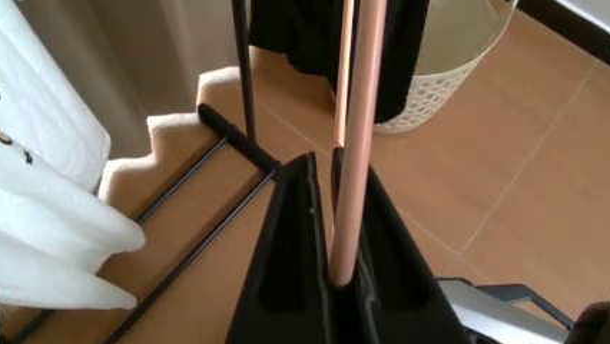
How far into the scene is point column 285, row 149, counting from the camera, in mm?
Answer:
1271 mm
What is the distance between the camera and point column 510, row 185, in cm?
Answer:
127.5 cm
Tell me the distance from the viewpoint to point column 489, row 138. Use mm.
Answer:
1329 mm
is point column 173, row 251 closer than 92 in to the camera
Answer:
Yep
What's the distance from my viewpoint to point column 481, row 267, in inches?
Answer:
46.4 in
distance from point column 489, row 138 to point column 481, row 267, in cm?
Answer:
37.1 cm
